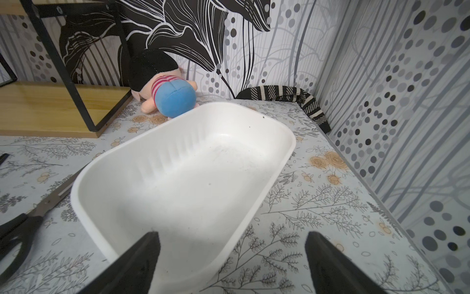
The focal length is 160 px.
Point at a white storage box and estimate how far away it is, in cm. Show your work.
Pixel: (185, 182)
Edges: (134, 242), (233, 103)
Apparent size = sqrt((233 - 134)**2 + (242 - 103)**2) = 171 px
Physical size ~ 23.3 cm
Depth = focal length * physical size / apparent size = 160 * 23.3 / 171 = 21.8 cm
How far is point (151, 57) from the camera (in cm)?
38.0
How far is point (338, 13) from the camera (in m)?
0.390
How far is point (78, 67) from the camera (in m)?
0.424
